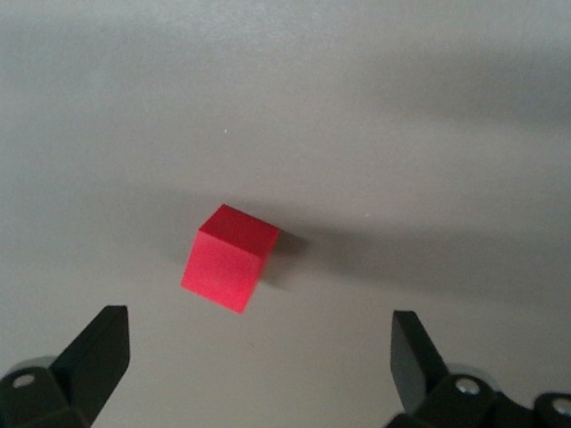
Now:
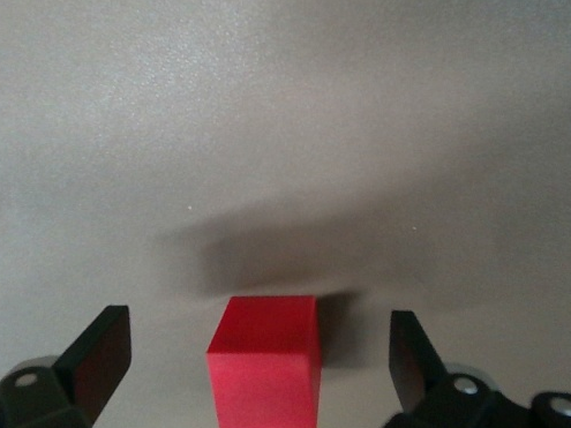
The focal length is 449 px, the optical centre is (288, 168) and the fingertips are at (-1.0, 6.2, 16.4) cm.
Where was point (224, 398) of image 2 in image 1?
[194, 263]
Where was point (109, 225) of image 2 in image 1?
[163, 116]
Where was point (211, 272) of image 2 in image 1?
[217, 180]
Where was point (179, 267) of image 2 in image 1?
[197, 166]
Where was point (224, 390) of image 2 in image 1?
[197, 258]
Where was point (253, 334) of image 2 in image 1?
[231, 232]
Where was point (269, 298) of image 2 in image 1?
[249, 216]
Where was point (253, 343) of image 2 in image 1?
[228, 239]
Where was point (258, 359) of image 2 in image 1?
[229, 248]
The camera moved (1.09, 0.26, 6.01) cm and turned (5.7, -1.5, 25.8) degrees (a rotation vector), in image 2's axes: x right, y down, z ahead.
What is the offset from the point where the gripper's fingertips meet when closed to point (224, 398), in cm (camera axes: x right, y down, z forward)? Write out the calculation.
Same point in image 1: (194, 263)
Lens distortion: small
Without the rotation = (194, 263) rotated by (-5.7, 1.5, -25.8) degrees = (265, 339)
Parallax in y = 339 - 398 = -59 px
Pixels from centre = 339 - 168 = 171 px
Depth = (focal length * move down - pixels from centre * move ahead) / parallax = (449 * 0.26 - 171 * 6.01) / (-59) = (116.74 - 1027.71) / (-59) = -910.97 / (-59) = 15.4 cm
Right of the camera = (x - centre x) * depth / focal length = (224 - 288) * 15.4 / 449 = -2.2 cm
Down from the camera = (y - centre y) * depth / focal length = (398 - 168) * 15.4 / 449 = 7.9 cm
Offset = (right, down, depth) - fingertips = (-2.2, 7.9, 15.4) - (-1.0, 6.2, 16.4) = (-1.2, 1.7, -1.0) cm
Is that point where the fingertips would close? maybe
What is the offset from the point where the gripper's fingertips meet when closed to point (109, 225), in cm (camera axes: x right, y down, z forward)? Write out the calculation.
Same point in image 1: (163, 116)
Lens distortion: small
Without the rotation = (163, 116) rotated by (-5.7, 1.5, -25.8) degrees = (175, 216)
Parallax in x = 175 - 109 = 66 px
Pixels from centre = 175 - 288 = -113 px
Depth = (focal length * move right - pixels from centre * move ahead) / parallax = (449 * 1.09 - (-113) * 6.01) / 66 = (489.41 - (-679.13)) / 66 = 1168.54 / 66 = 17.7 cm
Right of the camera = (x - centre x) * depth / focal length = (109 - 288) * 17.7 / 449 = -7.1 cm
Down from the camera = (y - centre y) * depth / focal length = (225 - 168) * 17.7 / 449 = 2.2 cm
Offset = (right, down, depth) - fingertips = (-7.1, 2.2, 17.7) - (-1.0, 6.2, 16.4) = (-6.1, -4.0, 1.3) cm
Is that point where the fingertips would close? no
